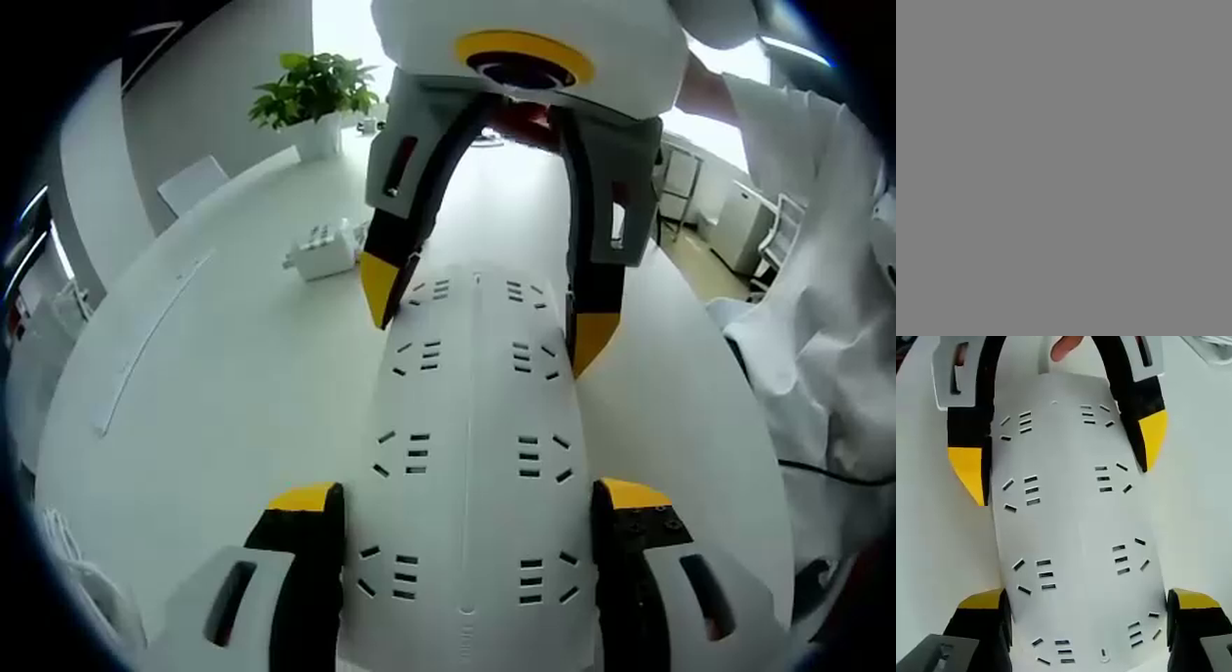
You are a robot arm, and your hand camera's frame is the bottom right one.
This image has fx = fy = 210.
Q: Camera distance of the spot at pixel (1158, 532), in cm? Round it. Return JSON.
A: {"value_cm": 13}
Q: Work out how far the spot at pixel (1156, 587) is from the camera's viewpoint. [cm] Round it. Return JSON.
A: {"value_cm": 10}
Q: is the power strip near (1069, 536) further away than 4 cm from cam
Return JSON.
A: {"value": true}
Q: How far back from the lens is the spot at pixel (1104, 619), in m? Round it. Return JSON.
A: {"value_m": 0.09}
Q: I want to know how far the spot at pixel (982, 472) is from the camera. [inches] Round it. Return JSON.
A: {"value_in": 4}
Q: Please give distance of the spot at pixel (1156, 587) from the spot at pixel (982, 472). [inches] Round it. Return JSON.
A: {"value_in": 5}
